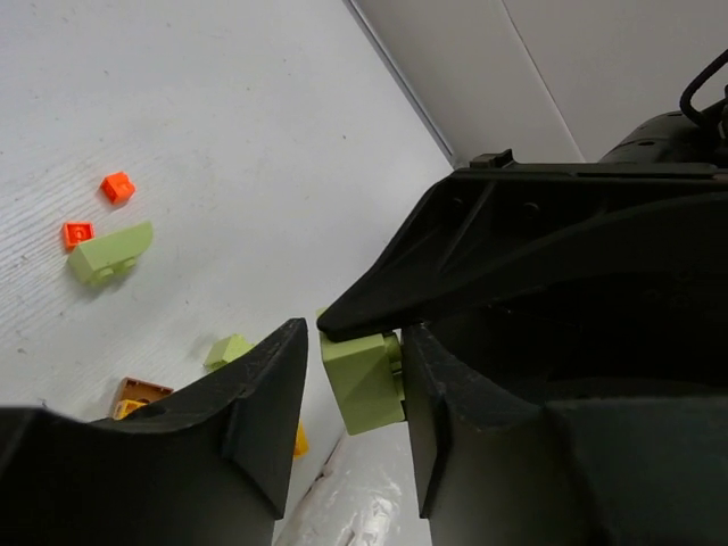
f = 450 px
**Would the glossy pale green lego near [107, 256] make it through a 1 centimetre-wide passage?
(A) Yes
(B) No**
(B) No

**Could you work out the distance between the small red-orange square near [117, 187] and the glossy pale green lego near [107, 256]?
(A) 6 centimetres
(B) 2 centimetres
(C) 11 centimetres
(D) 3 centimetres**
(A) 6 centimetres

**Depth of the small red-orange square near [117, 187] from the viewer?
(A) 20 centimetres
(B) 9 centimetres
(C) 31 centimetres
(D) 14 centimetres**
(C) 31 centimetres

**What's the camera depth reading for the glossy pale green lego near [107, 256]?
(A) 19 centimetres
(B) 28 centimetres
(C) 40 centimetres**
(B) 28 centimetres

